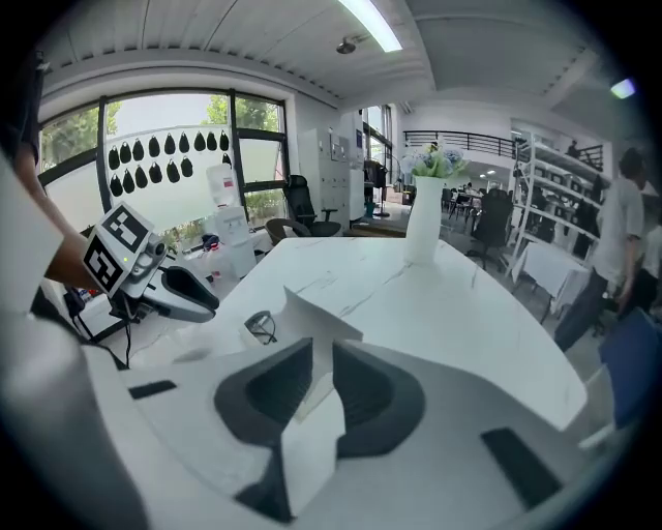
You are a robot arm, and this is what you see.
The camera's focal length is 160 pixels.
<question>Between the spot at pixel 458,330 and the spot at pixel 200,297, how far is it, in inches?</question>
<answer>approx. 16.9 inches</answer>
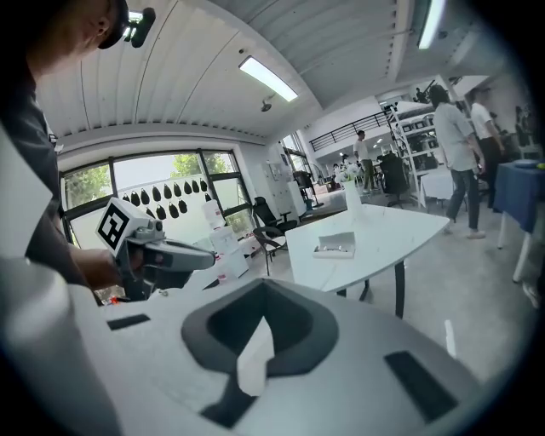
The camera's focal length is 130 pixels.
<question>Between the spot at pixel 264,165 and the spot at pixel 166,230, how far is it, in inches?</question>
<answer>approx. 92.6 inches</answer>
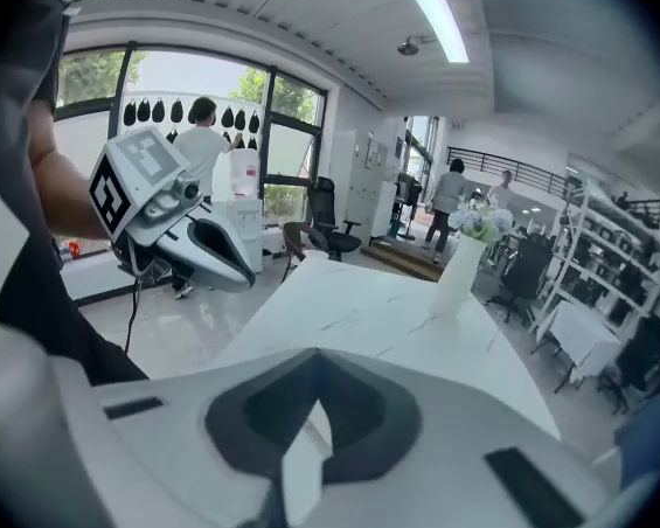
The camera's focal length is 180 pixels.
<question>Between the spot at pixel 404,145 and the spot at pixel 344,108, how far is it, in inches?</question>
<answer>approx. 89.5 inches</answer>
